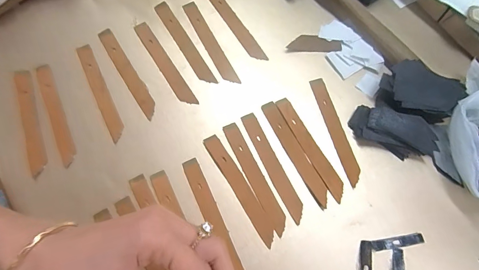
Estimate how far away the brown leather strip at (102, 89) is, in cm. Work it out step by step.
Endpoints: (81, 46), (120, 137)
Actual size ≈ 11.2 cm
Apparent size = √((120 - 81)² + (137 - 46)²) = 99 px
Focal length ≈ 320 px
Depth = focal length × actual size / apparent size = 320 × 11.2 / 99 = 36.2 cm
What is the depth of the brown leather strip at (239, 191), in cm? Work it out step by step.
Endpoints: (208, 137), (272, 242)
Actual size ≈ 12.6 cm
Apparent size = √((272 - 208)² + (242 - 137)²) = 123 px
Depth = focal length × actual size / apparent size = 320 × 12.6 / 123 = 32.8 cm
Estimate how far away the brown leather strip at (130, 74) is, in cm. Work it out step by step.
Endpoints: (102, 31), (153, 113)
Actual size ≈ 11.2 cm
Apparent size = √((153 - 102)² + (113 - 31)²) = 97 px
Depth = focal length × actual size / apparent size = 320 × 11.2 / 97 = 36.9 cm
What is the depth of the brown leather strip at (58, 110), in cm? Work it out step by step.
Endpoints: (41, 66), (71, 163)
Actual size ≈ 11.2 cm
Apparent size = √((71 - 41)² + (163 - 66)²) = 102 px
Depth = focal length × actual size / apparent size = 320 × 11.2 / 102 = 35.1 cm
